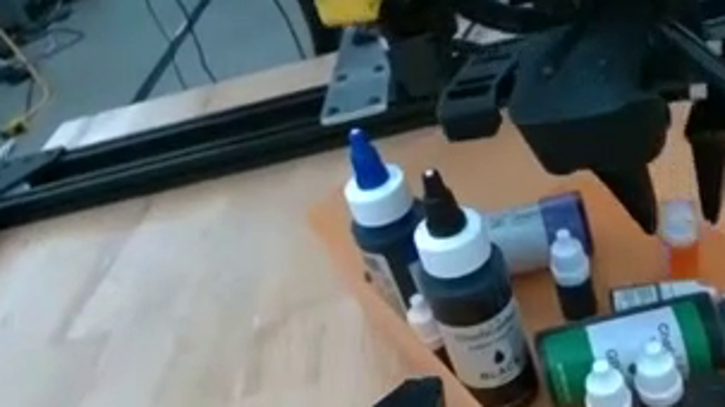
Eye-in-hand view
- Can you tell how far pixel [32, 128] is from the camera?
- 338.4 cm
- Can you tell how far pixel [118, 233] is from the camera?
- 58.7 cm
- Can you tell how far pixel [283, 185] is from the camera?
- 56.8 cm
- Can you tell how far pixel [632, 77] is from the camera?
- 24.4 cm
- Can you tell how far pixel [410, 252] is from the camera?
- 33.0 cm
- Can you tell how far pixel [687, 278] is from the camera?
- 34.9 cm
